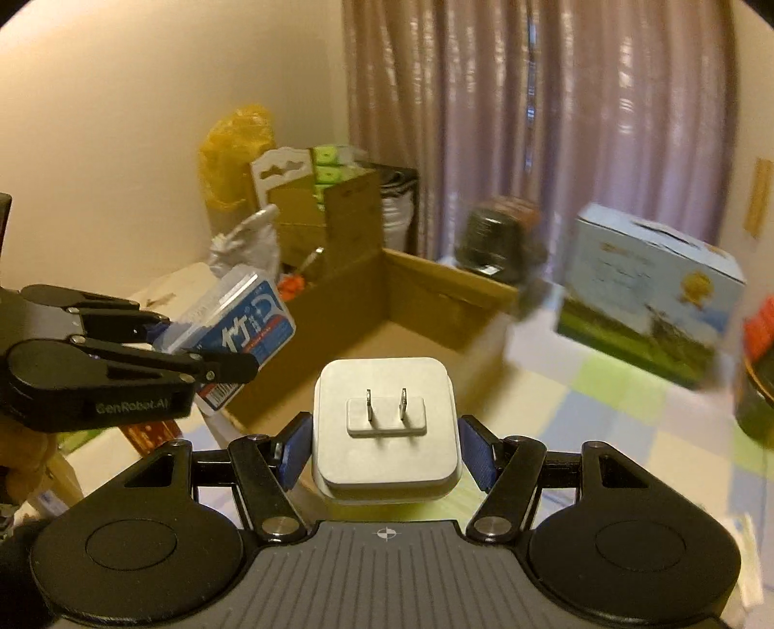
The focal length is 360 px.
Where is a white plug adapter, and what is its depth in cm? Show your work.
Position in the image: (385, 415)
Edge pixels: (313, 432), (457, 429)
Apparent size = sqrt((457 - 313)^2 + (432 - 429)^2) = 144 px
Actual size ≈ 5.1 cm
Distance = focal length * actual size / apparent size = 360 * 5.1 / 144 = 12.7 cm
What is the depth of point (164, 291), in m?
1.31
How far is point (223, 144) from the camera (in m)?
1.21
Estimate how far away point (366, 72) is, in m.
1.51
